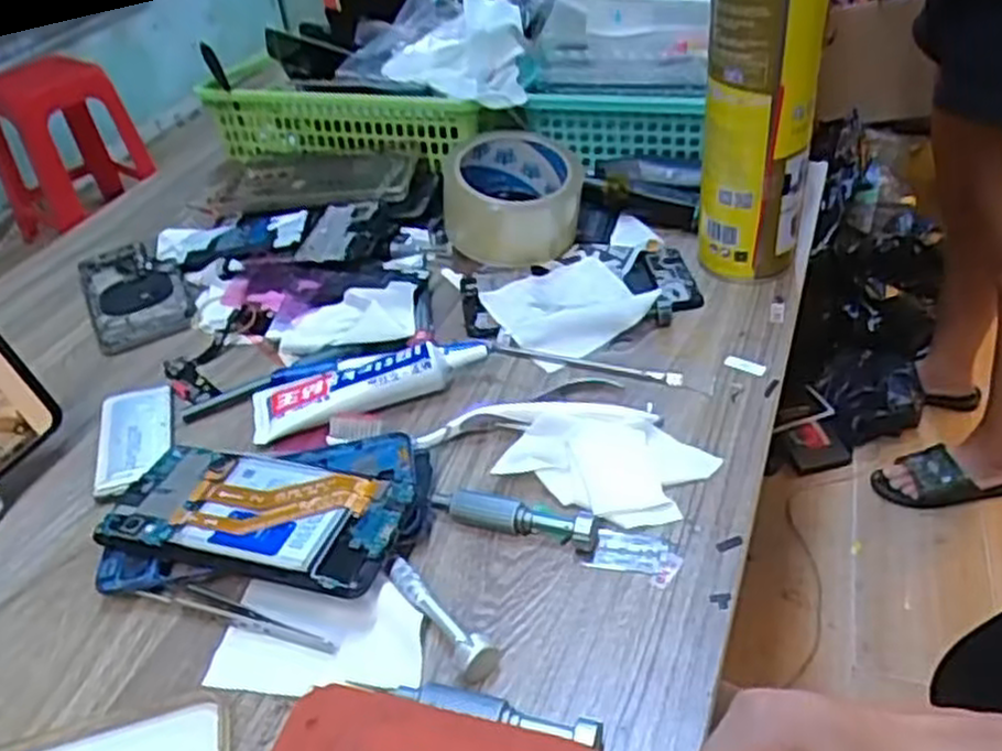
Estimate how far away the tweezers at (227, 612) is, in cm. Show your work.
Opposite edges: (136, 590), (332, 653)
Physical size across the view ≈ 9.5 cm
Size in pixels = √((332 − 136)² + (653 − 590)²) = 206 px
Focal length ≈ 840 px
Distance = focal length × physical size / size in pixels = 840 × 9.5 / 206 = 38.7 cm
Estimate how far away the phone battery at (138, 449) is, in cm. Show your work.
Opposite edges: (130, 391), (119, 495)
Physical size across the view ≈ 6.2 cm
Size in pixels = √((130 − 119)² + (495 − 391)²) = 105 px
Distance = focal length × physical size / size in pixels = 840 × 6.2 / 105 = 49.6 cm
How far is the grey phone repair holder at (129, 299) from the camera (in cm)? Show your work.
Opposite edges: (91, 324), (191, 288)
Physical size across the view ≈ 8.1 cm
Size in pixels = √((191 − 91)² + (324 − 288)²) = 106 px
Distance = focal length × physical size / size in pixels = 840 × 8.1 / 106 = 64.2 cm
